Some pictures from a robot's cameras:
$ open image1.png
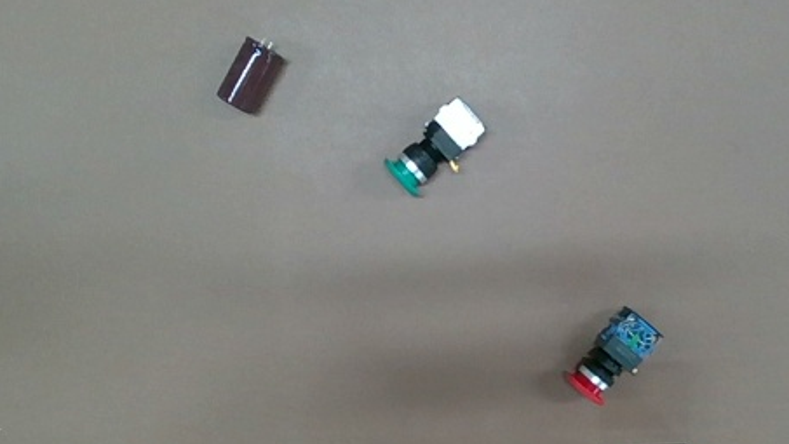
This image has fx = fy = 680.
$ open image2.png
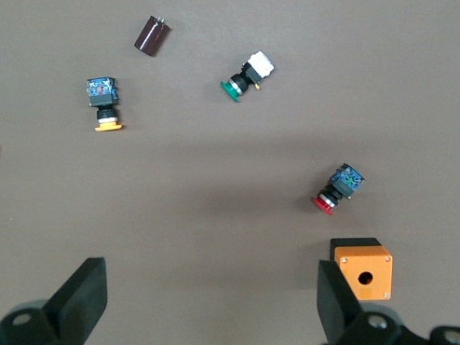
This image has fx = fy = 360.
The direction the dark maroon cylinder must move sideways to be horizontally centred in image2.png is right.
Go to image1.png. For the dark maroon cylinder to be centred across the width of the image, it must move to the right.
